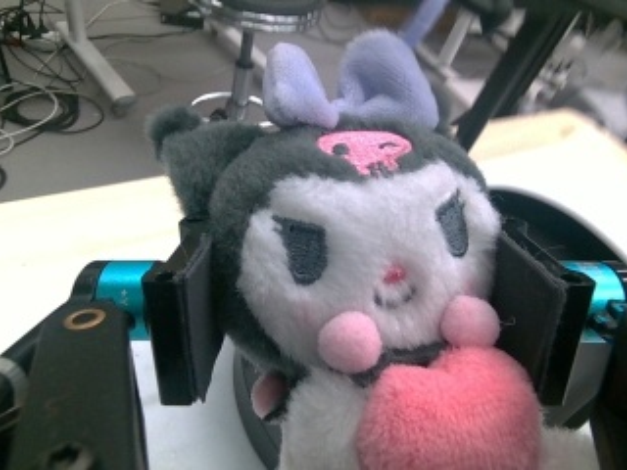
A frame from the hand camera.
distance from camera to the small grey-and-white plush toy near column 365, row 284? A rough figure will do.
~80 millimetres

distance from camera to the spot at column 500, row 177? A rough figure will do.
~427 millimetres

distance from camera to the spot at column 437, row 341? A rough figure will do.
~82 millimetres

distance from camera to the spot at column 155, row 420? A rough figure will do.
~190 millimetres

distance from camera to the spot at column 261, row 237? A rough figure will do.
~83 millimetres

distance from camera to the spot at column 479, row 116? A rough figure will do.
~220 millimetres

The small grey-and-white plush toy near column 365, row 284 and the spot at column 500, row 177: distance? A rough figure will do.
~396 millimetres

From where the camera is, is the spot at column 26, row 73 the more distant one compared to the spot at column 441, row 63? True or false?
False

